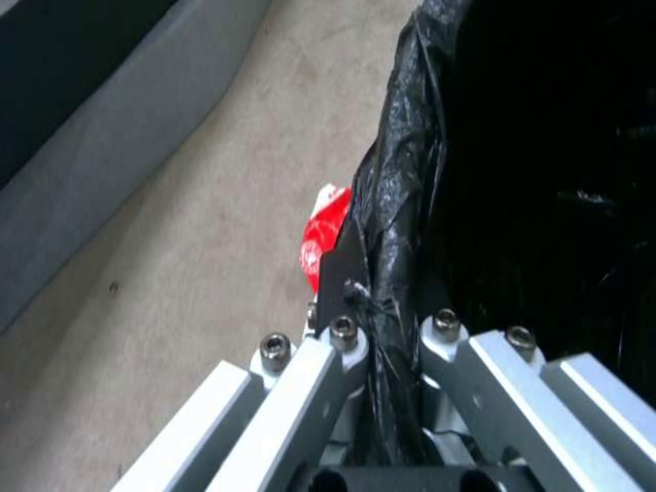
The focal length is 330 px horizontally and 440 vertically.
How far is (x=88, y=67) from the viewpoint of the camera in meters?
0.55

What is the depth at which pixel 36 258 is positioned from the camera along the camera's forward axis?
60.8 centimetres

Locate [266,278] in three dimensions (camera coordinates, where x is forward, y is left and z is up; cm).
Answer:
(56.5, 10.3, -3.6)

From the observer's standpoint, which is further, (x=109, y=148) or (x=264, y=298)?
(x=109, y=148)

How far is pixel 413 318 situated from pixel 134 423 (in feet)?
1.71

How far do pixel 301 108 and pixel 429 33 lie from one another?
66.7cm

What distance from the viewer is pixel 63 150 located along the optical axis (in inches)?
22.37

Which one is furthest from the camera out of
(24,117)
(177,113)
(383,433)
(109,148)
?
(177,113)

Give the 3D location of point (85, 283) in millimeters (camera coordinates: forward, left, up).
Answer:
(634, 464, -47)

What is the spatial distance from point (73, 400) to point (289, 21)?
888 millimetres

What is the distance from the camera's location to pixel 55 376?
548mm

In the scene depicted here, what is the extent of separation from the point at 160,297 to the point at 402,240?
0.57 m

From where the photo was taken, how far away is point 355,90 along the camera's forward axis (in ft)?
2.55

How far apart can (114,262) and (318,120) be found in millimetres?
469

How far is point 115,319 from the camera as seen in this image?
22.86 inches

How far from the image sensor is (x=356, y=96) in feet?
2.51

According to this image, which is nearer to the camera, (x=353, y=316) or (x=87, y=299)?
(x=353, y=316)

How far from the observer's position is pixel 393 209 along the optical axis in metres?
0.12

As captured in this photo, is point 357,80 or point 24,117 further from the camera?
point 357,80

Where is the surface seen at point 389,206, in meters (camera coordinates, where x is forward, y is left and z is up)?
(0.120, -0.022, 0.012)

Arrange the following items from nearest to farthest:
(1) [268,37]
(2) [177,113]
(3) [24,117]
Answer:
1. (3) [24,117]
2. (2) [177,113]
3. (1) [268,37]

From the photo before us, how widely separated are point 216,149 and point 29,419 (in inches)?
19.22

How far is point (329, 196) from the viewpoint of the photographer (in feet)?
1.74
